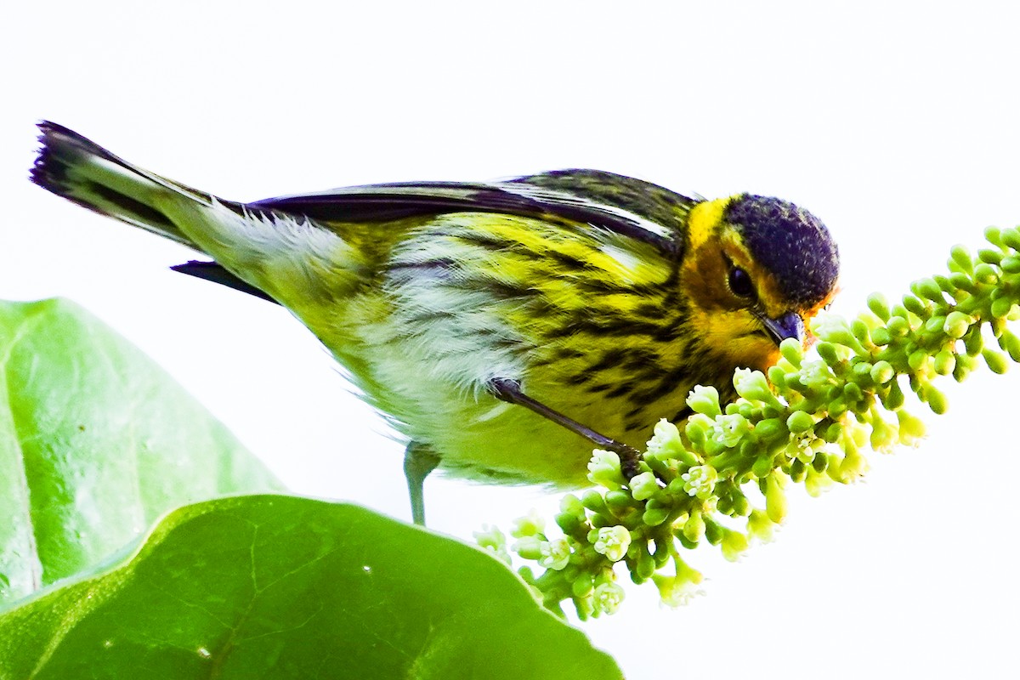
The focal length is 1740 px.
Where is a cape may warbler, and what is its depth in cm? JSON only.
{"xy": [496, 300], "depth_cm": 25.3}
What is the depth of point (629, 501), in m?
0.158
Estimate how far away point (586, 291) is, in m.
0.251
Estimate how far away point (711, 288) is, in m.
0.245
